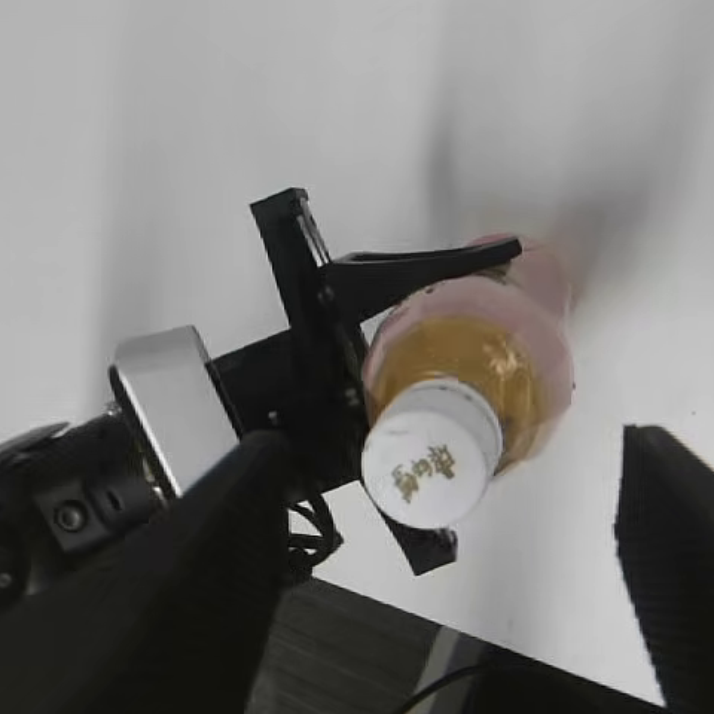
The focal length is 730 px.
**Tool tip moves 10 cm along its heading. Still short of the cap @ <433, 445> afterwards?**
No.

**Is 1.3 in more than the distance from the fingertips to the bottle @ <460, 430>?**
No.

